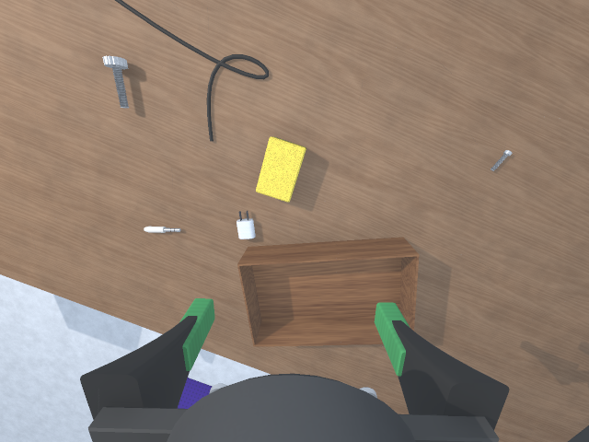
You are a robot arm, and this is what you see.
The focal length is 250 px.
Work out whether the bin near (326, 290) or the bolt near (501, 159) is the more distant one.
the bin
Please verify whether the lens is less than 8 inches from the charger near (246, 227). True or false?
false
Which is at less depth: the sponge near (280, 168) or the plug near (160, 229)?
the sponge
